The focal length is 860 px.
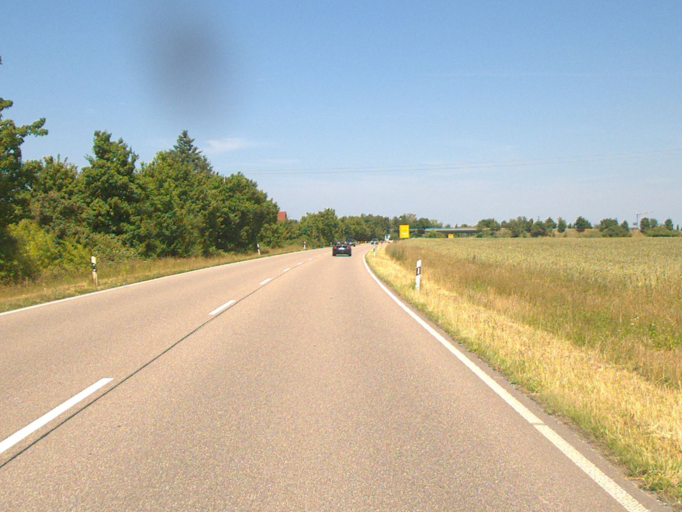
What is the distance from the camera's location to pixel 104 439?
6.57 meters

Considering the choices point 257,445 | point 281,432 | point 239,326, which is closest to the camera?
point 257,445

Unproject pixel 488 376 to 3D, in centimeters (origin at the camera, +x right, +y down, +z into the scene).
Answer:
(169, 131, 986)

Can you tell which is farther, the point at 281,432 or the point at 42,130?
the point at 42,130

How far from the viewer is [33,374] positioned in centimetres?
963

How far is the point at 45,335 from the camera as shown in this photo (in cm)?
1343

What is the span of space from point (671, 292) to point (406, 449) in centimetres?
1479

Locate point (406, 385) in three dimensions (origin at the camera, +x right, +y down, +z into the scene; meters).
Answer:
(0.70, 1.32, 9.20)

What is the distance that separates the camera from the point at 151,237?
156 feet

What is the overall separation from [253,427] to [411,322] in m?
9.34

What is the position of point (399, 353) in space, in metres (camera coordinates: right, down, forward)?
(0.80, 1.27, 11.68)

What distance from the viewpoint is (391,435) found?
22.4 feet

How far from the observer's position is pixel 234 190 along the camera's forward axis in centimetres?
7778

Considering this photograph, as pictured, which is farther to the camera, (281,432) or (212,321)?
(212,321)

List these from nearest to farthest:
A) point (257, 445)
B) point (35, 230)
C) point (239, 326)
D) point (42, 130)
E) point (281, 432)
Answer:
point (257, 445), point (281, 432), point (239, 326), point (42, 130), point (35, 230)

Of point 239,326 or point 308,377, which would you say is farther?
point 239,326

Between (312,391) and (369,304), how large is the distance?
1152 centimetres

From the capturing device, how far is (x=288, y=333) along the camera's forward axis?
1403cm

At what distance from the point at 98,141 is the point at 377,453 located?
44.4 metres

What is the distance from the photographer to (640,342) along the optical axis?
1209 centimetres

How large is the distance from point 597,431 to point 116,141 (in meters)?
44.6

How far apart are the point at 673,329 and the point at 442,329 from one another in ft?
13.6

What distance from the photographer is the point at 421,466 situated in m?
5.91
